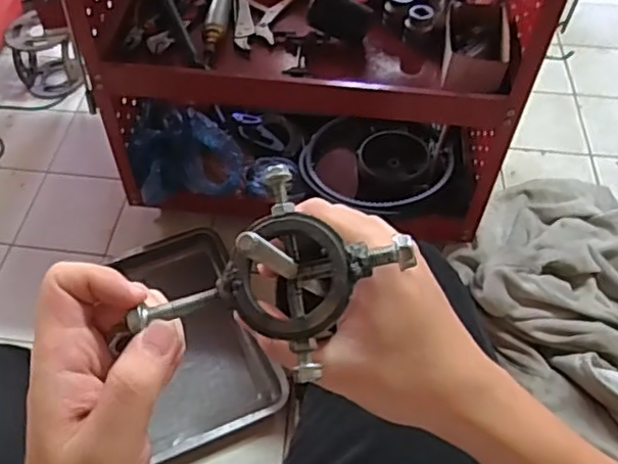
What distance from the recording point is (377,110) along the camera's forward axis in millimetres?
1060

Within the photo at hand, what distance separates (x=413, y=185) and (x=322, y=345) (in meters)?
0.877

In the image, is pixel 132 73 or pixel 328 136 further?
pixel 328 136

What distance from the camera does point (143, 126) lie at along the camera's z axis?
1.111 metres

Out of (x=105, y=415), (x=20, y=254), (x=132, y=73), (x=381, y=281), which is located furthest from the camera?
(x=20, y=254)

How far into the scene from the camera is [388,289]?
10.90 inches

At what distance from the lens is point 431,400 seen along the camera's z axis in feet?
0.933

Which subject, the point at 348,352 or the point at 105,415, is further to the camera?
the point at 348,352

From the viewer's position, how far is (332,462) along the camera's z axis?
0.488 metres

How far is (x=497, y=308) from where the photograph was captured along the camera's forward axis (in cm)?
103.7

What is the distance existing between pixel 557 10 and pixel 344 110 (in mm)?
429

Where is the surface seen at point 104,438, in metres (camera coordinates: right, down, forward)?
(-0.078, 0.077, 0.230)

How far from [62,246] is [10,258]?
0.339ft

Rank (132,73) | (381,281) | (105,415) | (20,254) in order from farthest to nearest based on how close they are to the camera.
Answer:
(20,254)
(132,73)
(381,281)
(105,415)

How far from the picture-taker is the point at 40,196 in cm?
123.5

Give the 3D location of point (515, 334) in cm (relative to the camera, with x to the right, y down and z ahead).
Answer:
(33.1, 16.3, 104.6)

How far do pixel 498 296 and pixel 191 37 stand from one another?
0.658 m

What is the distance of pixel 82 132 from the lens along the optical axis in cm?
134.0

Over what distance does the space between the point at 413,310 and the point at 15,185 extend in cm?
118.0

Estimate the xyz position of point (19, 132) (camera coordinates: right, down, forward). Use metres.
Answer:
(-0.662, -0.228, 1.329)

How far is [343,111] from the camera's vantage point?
1102 mm

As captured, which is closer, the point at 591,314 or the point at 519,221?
the point at 591,314

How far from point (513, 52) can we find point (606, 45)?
0.751 metres
